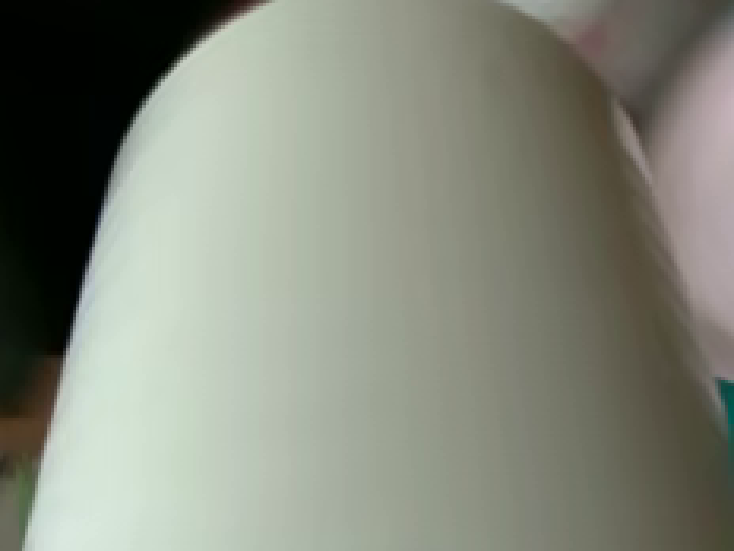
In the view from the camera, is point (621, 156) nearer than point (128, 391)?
No

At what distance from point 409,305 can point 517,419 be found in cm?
1.2

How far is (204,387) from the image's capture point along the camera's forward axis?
0.252 ft

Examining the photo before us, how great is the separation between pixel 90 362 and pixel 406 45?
42 mm

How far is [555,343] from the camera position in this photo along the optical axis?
78 mm

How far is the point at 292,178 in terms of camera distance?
8.9 cm

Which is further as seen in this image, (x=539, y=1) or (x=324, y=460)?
(x=539, y=1)

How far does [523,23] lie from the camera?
0.108 m

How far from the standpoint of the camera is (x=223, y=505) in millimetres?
69

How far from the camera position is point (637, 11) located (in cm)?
45.3

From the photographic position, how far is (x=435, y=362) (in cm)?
7.5

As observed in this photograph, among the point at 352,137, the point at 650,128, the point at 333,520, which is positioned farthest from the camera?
the point at 650,128

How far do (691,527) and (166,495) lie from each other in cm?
3.7

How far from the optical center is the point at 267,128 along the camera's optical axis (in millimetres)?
94

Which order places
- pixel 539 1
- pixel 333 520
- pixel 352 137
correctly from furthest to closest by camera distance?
pixel 539 1 > pixel 352 137 > pixel 333 520

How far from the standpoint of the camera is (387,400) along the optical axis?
0.072m

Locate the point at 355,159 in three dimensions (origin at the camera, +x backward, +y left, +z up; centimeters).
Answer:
(-8.9, 0.1, 1.0)

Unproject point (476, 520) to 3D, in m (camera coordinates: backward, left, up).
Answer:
(-0.066, -0.007, -0.016)

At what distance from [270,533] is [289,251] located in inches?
0.98

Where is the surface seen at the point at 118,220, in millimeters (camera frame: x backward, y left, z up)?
(-100, 24, 5)

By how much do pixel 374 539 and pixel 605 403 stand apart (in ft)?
0.071

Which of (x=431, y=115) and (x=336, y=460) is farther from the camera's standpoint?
(x=431, y=115)
